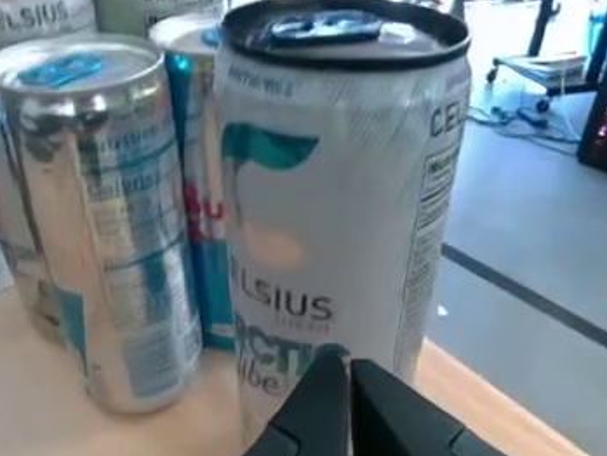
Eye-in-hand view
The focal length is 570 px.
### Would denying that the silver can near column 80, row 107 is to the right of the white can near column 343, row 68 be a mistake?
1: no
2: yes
1

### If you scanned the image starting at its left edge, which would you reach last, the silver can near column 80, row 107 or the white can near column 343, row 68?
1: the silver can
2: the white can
2

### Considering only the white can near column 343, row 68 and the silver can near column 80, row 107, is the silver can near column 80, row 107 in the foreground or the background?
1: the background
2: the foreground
1

